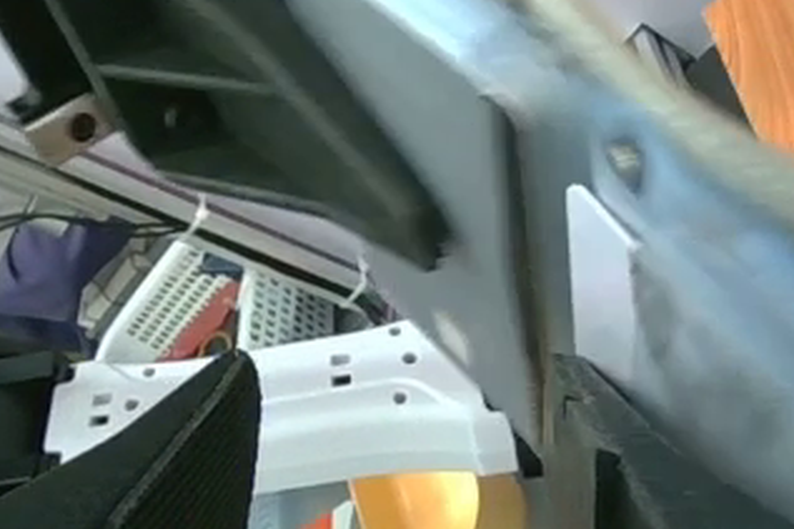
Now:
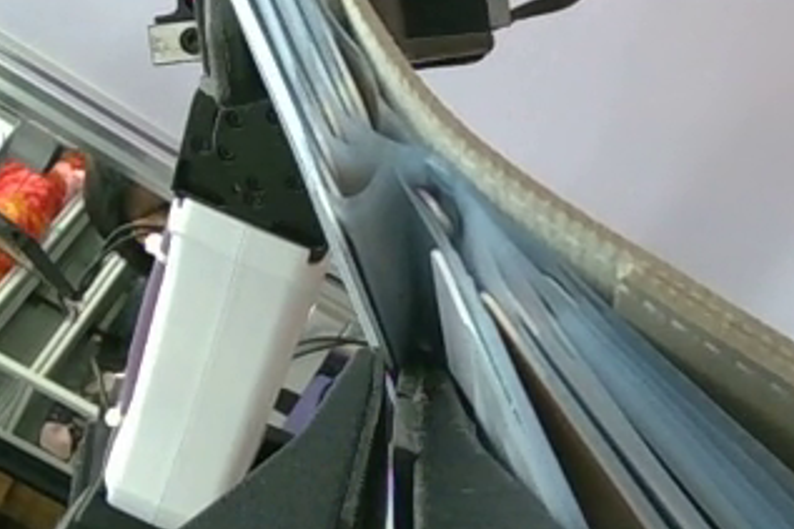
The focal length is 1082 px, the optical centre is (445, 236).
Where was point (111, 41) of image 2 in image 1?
out of view
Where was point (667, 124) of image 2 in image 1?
out of view
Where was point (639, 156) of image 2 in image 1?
out of view
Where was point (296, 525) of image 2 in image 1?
on the gripper
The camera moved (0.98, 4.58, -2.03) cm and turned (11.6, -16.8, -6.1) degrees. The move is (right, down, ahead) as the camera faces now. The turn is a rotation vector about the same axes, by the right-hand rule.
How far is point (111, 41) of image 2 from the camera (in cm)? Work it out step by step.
Match in image 1: out of view, so can't triangulate
Depth by eye ≈ 72.9 cm
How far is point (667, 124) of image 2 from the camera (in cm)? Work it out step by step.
Match in image 1: out of view, so can't triangulate
Depth by eye ≈ 69.1 cm
